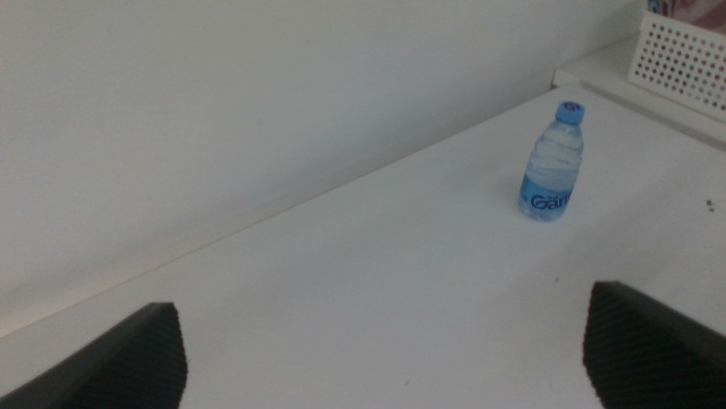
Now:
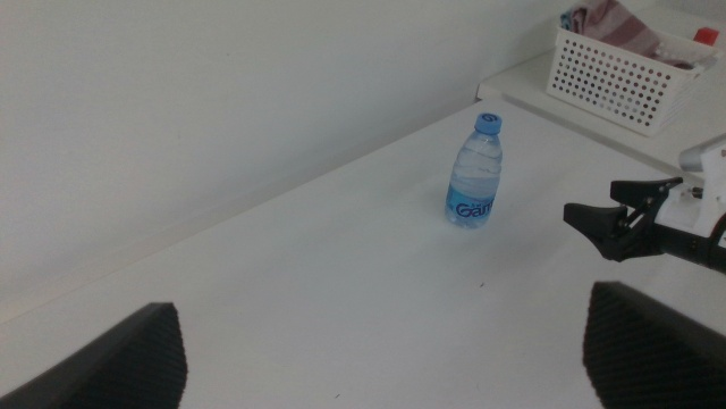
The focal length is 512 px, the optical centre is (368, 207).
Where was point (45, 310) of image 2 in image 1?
[135, 285]
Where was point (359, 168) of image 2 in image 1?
[429, 157]
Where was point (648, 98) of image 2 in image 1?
out of view
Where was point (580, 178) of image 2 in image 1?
[665, 172]
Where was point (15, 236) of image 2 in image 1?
[108, 215]
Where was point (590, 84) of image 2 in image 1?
[677, 72]
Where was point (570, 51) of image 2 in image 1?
[656, 36]
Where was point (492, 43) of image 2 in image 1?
[571, 28]
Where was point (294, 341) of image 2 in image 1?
[365, 326]
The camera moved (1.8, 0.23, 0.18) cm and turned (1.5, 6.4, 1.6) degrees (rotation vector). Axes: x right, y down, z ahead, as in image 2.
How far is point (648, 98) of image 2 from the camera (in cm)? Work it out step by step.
Match in image 1: out of view, so can't triangulate
Estimated depth ≈ 87.1 cm
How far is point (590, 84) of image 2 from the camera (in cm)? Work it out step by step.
Match in image 1: (677, 72)
Lens distortion: small
Without the rotation = (677, 72) rotated by (-1.5, -6.4, -1.6) degrees = (599, 86)
Parallax in x = 599 - 590 = 9 px, too small to triangulate
Estimated depth ≈ 94.5 cm
